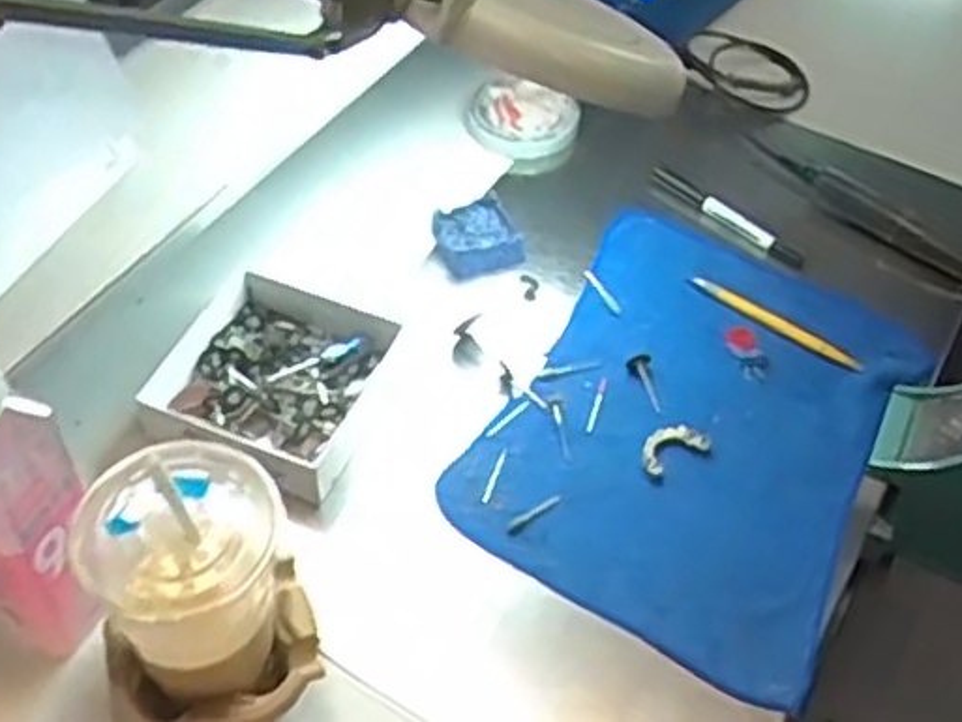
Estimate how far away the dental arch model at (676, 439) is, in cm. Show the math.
Edges: (642, 469), (705, 435)
Real size across the line of sight ≈ 4.7 cm
Apparent size = √((705 - 642)² + (469 - 435)²) = 72 px
Focal length ≈ 1150 px
Distance from the camera = focal length · real size / apparent size = 1150 · 4.7 / 72 = 75.1 cm
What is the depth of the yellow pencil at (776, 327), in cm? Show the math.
Edges: (691, 278), (862, 368)
Real size across the line of sight ≈ 13.7 cm
Apparent size = √((862 - 691)² + (368 - 278)²) = 193 px
Distance from the camera = focal length · real size / apparent size = 1150 · 13.7 / 193 = 81.6 cm
